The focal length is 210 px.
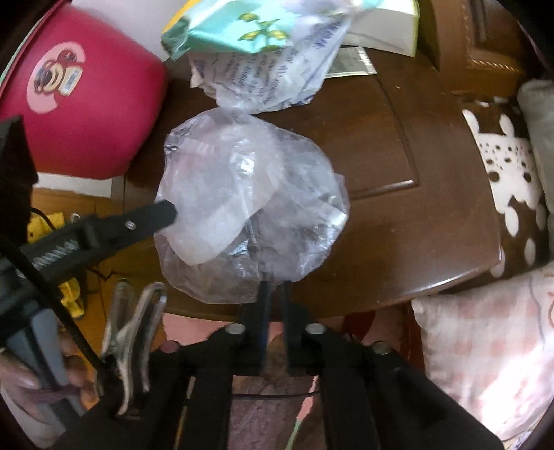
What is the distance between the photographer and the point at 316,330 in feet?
0.255

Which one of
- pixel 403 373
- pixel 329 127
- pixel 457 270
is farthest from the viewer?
pixel 329 127

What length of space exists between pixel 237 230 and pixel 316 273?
0.055m

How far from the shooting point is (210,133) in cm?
12.6

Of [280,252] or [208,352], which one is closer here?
[208,352]

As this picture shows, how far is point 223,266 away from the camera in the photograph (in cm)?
12.9

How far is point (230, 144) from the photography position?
12.1 cm

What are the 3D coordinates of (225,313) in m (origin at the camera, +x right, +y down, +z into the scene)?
(-0.039, 0.062, 0.147)

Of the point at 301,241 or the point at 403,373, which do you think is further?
the point at 301,241

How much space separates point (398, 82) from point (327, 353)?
0.560 feet

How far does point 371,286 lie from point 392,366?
64mm

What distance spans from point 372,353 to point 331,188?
0.090 metres

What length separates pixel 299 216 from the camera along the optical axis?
0.120 m

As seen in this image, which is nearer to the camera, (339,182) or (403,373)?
(403,373)

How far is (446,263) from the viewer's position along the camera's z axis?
0.097 meters

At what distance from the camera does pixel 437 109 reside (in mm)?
97

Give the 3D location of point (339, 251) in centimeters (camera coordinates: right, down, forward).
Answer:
(3.7, 1.3, 12.3)

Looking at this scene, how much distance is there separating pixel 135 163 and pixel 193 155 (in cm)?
16.1

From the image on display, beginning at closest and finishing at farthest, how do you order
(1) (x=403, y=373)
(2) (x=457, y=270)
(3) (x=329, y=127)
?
(1) (x=403, y=373) → (2) (x=457, y=270) → (3) (x=329, y=127)

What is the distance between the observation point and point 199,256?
0.413 ft

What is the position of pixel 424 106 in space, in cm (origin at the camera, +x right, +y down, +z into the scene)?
(10.0, -8.4, 10.1)

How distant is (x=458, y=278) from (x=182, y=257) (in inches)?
6.99

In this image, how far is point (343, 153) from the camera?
12.3 centimetres
